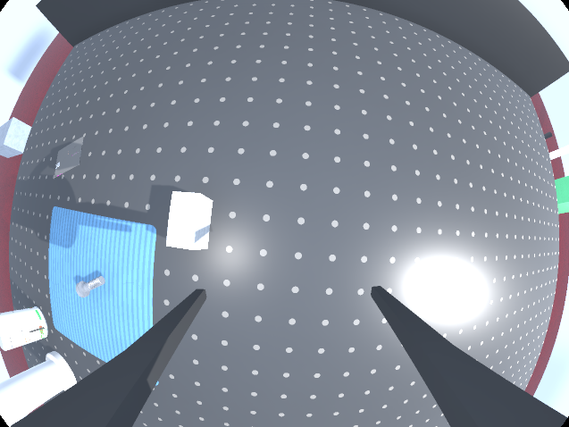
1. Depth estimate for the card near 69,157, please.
23.4 centimeters.
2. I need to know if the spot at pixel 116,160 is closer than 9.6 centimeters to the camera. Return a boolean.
False
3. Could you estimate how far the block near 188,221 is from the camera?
18.7 centimeters.
